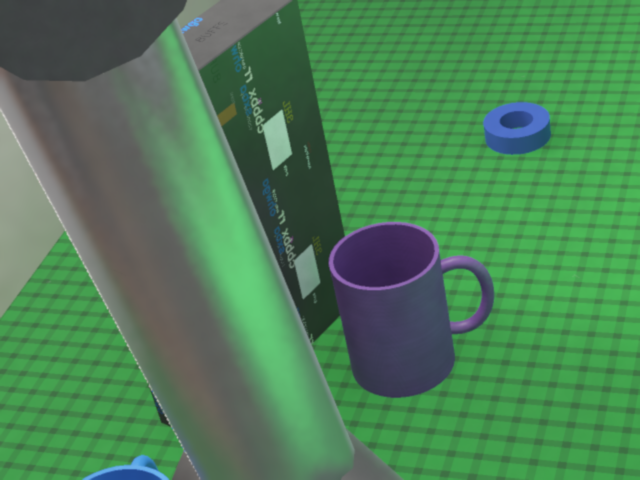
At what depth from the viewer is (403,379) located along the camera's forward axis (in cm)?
100.3

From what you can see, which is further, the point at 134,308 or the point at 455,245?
the point at 455,245

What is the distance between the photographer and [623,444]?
0.94 metres

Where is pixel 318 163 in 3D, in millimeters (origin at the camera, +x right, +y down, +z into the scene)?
(-1, -59, 1026)

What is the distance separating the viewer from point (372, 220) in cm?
120.6

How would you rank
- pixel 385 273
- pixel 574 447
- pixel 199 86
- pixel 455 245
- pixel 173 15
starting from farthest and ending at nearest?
1. pixel 455 245
2. pixel 385 273
3. pixel 574 447
4. pixel 199 86
5. pixel 173 15

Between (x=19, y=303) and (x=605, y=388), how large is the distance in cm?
52.9

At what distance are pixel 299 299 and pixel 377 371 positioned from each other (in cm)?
9.2

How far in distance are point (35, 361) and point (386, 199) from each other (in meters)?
0.35

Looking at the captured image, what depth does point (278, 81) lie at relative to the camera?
3.156 feet

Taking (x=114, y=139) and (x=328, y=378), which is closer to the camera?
(x=114, y=139)

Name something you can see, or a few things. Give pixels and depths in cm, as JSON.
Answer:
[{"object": "mug", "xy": [404, 315], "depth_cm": 96.7}]

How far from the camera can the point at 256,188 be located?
3.189ft

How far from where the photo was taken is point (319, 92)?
140.9 centimetres

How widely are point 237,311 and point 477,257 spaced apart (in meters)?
0.58

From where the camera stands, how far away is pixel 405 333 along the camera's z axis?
3.205 ft

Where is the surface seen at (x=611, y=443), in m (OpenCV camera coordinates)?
(0.206, 0.144, 0.939)

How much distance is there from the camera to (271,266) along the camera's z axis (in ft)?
1.98
